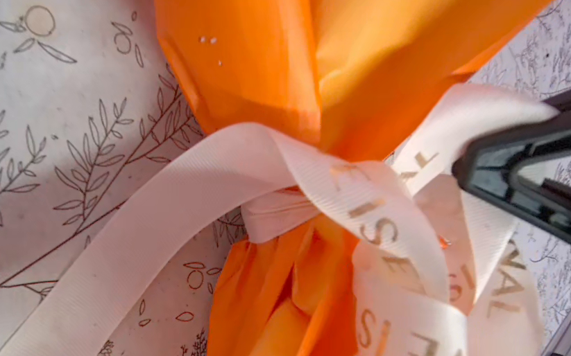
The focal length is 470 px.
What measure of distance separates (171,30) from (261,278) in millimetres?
80

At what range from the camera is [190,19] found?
132mm

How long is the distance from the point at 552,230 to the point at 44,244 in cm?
15.8

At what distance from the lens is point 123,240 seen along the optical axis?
15.0 centimetres

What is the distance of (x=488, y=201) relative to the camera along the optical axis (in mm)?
155

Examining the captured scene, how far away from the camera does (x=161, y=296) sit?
0.16m

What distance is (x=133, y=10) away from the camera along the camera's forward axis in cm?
15.7

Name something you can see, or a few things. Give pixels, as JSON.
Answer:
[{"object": "ribbon", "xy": [395, 268]}]

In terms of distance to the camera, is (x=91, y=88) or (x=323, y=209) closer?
(x=323, y=209)

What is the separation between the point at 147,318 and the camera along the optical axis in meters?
0.16

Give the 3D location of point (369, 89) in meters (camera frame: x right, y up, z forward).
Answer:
(0.024, 0.023, 0.146)

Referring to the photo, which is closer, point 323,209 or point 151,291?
point 323,209

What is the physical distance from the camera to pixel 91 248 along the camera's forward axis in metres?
0.14

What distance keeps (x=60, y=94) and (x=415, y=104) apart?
0.11 metres

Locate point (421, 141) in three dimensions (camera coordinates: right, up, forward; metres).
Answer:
(0.038, 0.009, 0.142)

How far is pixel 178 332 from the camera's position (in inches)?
6.66

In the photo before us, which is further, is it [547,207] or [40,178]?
[547,207]

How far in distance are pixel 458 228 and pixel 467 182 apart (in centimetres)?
1.5
